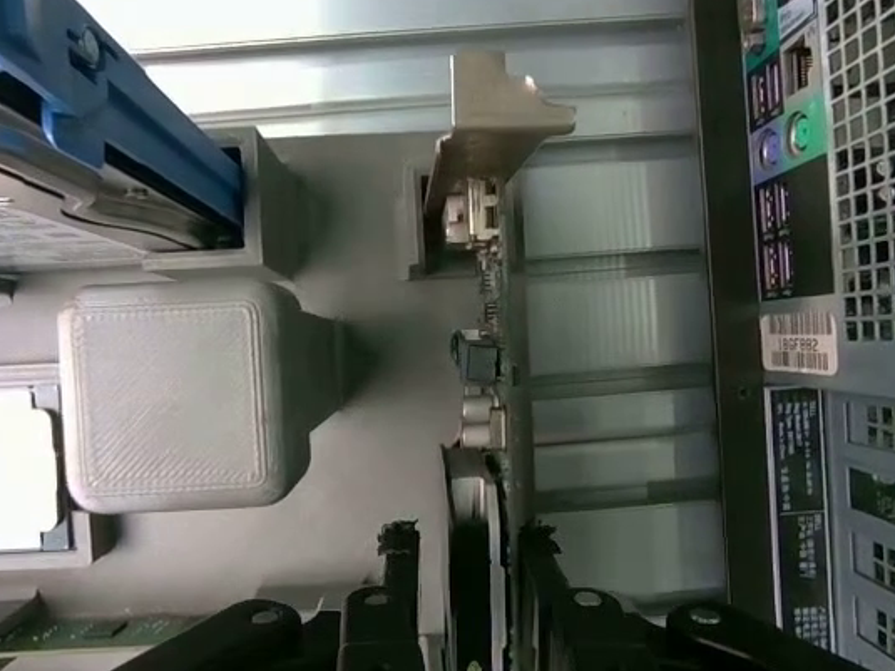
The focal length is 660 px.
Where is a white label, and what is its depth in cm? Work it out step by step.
Location: (797, 340)
Edge pixels: (798, 312), (798, 372)
Span in the image = 372 - 312 = 60 px
Real span ≈ 1.8 cm
Depth = focal length * real span / span in the image = 660 * 1.8 / 60 = 19.8 cm
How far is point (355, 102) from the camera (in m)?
0.224
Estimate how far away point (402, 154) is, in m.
0.220
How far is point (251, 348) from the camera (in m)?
0.080
